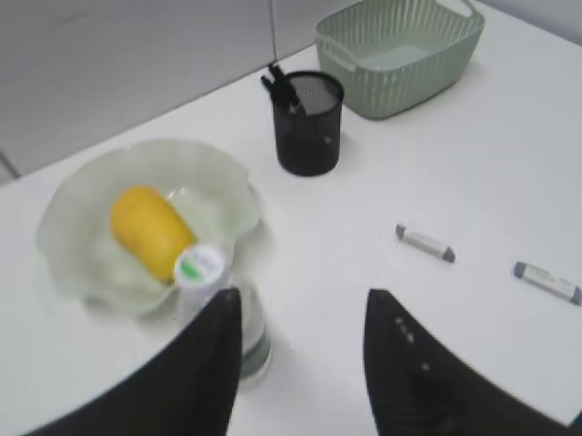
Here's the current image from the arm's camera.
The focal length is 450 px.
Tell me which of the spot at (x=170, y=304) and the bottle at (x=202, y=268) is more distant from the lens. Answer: The spot at (x=170, y=304) is more distant.
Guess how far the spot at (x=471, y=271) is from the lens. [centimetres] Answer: 44.6 cm or so.
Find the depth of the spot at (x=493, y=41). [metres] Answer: Depth: 0.683 m.
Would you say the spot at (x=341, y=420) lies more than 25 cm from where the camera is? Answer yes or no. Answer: yes
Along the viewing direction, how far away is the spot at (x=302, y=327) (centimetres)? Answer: That's 41.6 cm.
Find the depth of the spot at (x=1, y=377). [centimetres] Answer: Looks like 39.8 cm.
